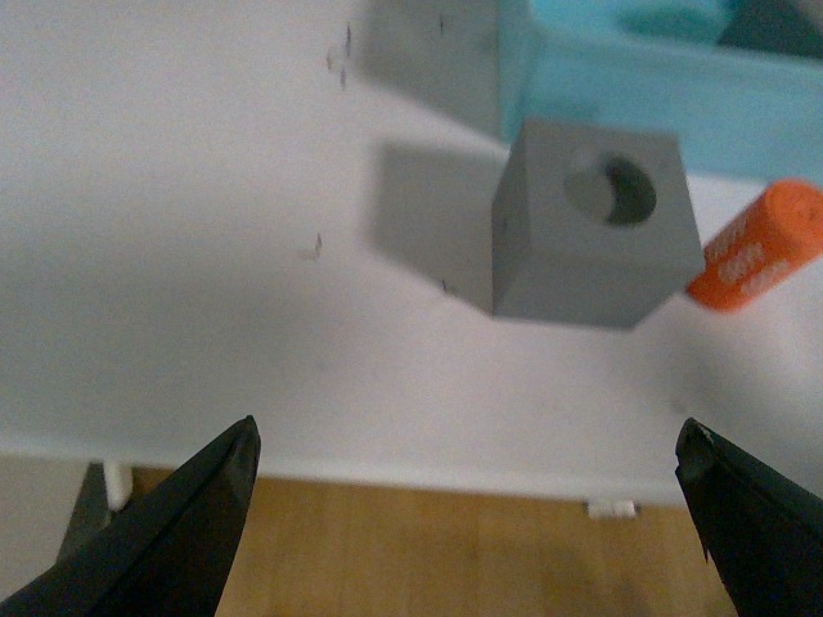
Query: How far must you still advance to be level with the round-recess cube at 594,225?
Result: 6.8 inches.
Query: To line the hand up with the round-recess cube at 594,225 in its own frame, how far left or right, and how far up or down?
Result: 3.3 inches to the right / 0.8 inches down.
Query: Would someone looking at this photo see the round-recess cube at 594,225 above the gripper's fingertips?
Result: Yes.
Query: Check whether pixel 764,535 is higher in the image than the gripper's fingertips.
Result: No.
